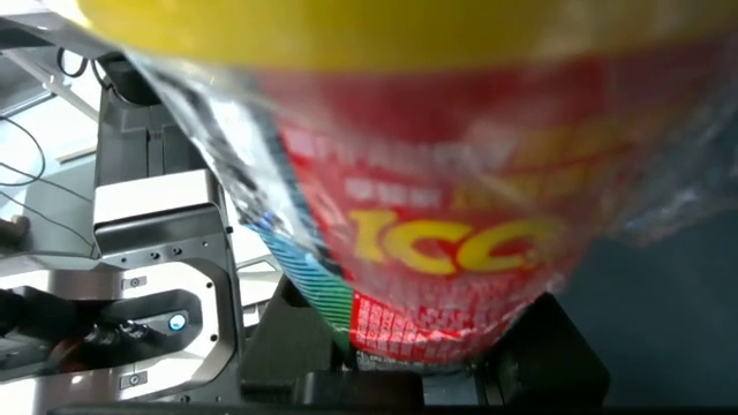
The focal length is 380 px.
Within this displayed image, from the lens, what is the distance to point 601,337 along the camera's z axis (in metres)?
0.228

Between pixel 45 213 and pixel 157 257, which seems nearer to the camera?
pixel 157 257

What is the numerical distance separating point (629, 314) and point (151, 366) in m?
0.420

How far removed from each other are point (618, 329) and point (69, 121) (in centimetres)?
194.4

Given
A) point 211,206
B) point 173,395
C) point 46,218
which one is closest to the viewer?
point 173,395

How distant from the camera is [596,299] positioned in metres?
0.236

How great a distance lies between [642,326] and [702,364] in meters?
0.033

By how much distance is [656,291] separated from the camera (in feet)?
0.768

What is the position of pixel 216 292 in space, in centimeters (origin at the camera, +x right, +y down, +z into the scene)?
(-17.2, 9.8, 42.7)

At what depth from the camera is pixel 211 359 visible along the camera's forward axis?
391 mm

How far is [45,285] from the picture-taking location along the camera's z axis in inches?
14.55

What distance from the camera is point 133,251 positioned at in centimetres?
45.3

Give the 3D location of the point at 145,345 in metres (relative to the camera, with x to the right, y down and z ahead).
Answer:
(-0.231, 0.145, 0.391)

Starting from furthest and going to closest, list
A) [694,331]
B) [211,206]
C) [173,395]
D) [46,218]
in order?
[46,218]
[211,206]
[173,395]
[694,331]

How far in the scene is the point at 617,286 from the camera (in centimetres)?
23.8

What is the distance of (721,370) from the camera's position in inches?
8.38

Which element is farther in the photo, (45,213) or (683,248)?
(45,213)

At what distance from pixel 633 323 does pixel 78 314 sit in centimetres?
45.0

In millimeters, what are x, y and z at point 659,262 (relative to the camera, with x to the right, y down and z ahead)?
(187, 36, 241)

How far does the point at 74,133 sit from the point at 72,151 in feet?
0.292

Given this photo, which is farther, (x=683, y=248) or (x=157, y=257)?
(x=157, y=257)

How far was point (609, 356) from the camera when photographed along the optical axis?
8.81 inches

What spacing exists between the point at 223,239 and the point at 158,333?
4.92 inches
